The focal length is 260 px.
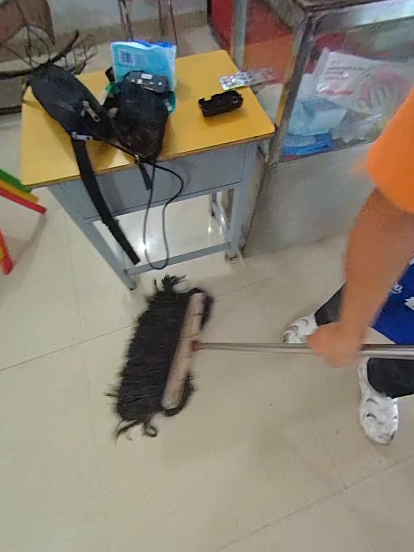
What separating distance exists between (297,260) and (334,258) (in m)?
0.164

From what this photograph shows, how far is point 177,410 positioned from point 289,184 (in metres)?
0.919

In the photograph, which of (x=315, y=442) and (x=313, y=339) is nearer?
(x=313, y=339)

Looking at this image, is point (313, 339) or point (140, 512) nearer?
point (313, 339)

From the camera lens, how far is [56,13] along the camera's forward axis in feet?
5.858

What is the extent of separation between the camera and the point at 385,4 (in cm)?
43.3

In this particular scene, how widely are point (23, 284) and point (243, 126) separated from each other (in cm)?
130.5

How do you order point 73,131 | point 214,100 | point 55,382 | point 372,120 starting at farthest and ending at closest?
1. point 55,382
2. point 372,120
3. point 214,100
4. point 73,131

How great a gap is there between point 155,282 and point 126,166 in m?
0.690

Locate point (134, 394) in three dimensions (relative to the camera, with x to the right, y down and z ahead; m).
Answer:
(-0.287, 0.463, 1.024)

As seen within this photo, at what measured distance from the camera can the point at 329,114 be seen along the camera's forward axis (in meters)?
0.704

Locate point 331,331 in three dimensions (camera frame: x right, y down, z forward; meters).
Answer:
(0.250, 0.109, 0.522)

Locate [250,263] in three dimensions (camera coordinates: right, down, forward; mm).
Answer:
(211, -64, 1240)

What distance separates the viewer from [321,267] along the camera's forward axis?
3.963ft

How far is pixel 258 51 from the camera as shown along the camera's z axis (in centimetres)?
75.8

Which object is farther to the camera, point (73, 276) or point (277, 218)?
point (73, 276)

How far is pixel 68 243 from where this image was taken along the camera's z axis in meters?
1.325

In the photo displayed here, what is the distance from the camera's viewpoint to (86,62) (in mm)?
1820

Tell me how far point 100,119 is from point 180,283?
0.777m

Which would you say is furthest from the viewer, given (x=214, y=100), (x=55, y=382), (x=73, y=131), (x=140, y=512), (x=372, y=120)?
(x=55, y=382)

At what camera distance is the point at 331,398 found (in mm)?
1029

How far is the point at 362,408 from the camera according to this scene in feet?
3.189

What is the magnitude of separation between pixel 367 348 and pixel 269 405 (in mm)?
638
